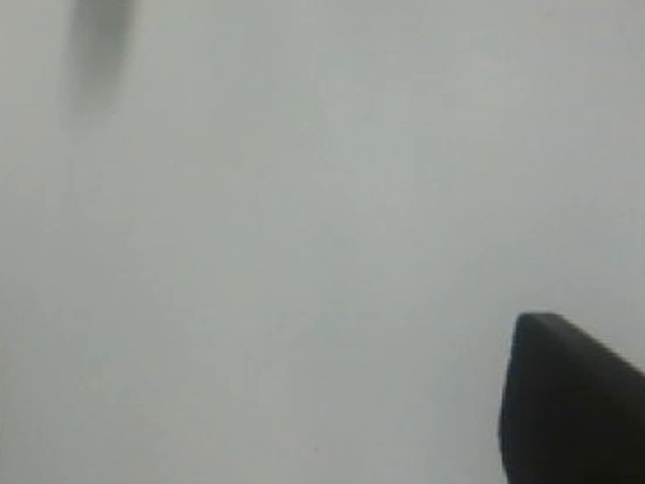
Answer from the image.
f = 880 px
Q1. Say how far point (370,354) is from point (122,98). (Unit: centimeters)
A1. 18.0 cm

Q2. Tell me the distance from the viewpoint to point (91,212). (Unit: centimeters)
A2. 40.1 cm

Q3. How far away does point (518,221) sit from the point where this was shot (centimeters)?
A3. 42.3 cm

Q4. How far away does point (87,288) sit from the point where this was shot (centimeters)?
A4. 38.1 cm

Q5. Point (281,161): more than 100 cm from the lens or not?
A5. nope

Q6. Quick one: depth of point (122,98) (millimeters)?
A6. 440 mm

